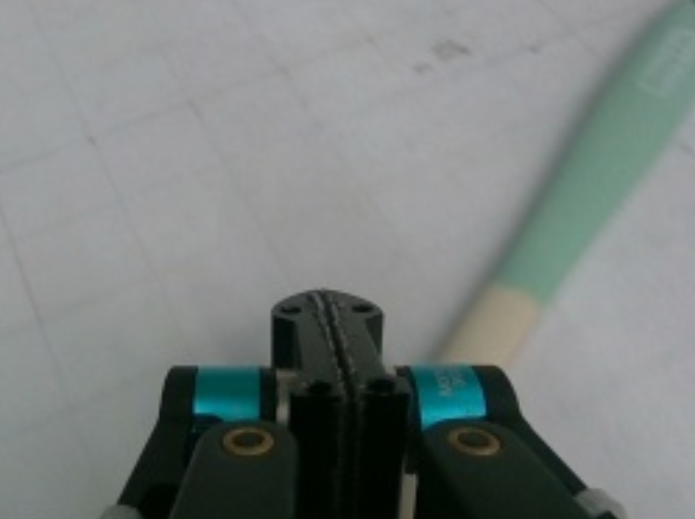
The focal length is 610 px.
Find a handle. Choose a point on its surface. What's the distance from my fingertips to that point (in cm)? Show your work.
Where the fingertips would meet: at (306, 358), depth ≈ 11.2 cm
Handle: at (621, 157), depth ≈ 13.2 cm
Forward = object depth − fingertip depth = 13.2 − 11.2 = 2.0 cm
Right of the fingertips ≈ 7.1 cm
Down from the fingertips ≈ -4.3 cm
Distance = √(forward² + right² + down²) = √(2.0² + 7.1² + (-4.3)²) = 8.5 cm
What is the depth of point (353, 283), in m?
0.120
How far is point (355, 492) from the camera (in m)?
0.077
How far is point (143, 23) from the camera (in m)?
0.152
